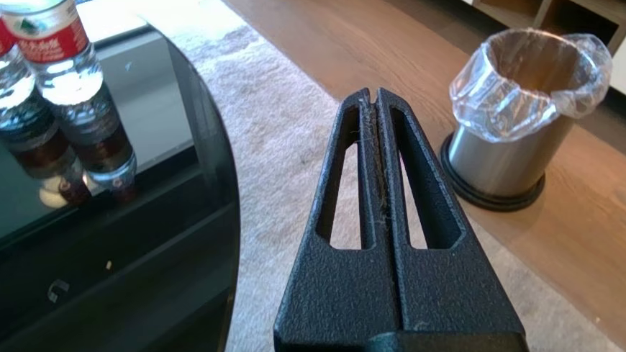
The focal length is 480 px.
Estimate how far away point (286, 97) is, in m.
1.169
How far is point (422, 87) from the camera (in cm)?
124.1
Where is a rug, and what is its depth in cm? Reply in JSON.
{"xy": [276, 107], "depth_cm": 114.3}
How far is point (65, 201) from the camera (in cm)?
42.7
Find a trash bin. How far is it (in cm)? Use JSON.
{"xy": [554, 70], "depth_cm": 90.3}
